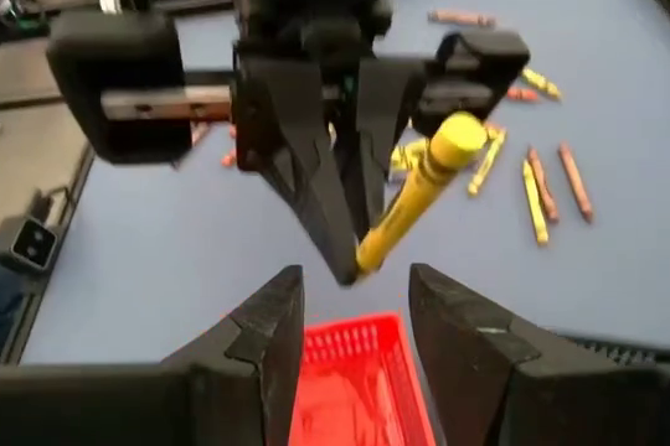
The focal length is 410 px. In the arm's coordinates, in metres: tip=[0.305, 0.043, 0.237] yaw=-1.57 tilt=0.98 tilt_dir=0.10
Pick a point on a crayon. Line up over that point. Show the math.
Crayon: at (429, 180)
Spot straight below the gripper: (379, 425)
Error right in the image ≈ 0.018 m
Error up in the image ≈ 0.008 m
Image right, in the arm's axes = (cos(yaw), sin(yaw)) = (cos(-1.57), sin(-1.57)) = (0.001, -1.000)
Image up, in the arm's axes = (-sin(yaw), cos(yaw)) = (1.000, 0.001)
Move = error right × image right + error up × image up = 0.018 × (0.001, -1.000) + 0.008 × (1.000, 0.001) = (0.008, -0.018) m
New position = tip + move = (0.305, 0.043) + (0.008, -0.018) = (0.313, 0.025) m
Length of the move = √(0.008² + (-0.018)²) = 0.01970 m
Lined up before moving (within 0.02 m)? 0.01970 < 0.02, so yes
